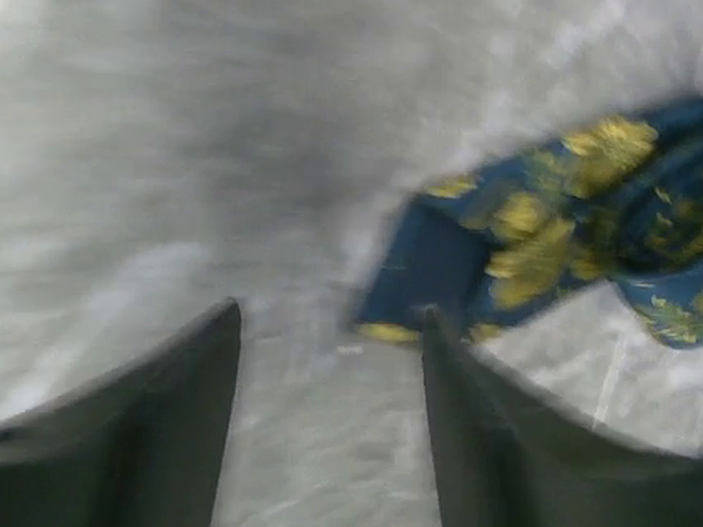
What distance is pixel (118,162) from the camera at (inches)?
Maybe 7.5 inches.

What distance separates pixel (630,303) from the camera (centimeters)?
Looks like 22.6 centimeters.

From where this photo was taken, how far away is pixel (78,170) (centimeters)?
It's 18.7 centimeters away.

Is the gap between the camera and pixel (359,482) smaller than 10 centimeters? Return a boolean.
False

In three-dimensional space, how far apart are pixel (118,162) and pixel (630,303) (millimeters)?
My estimate is 175 millimeters.

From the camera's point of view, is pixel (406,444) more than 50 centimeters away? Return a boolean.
False

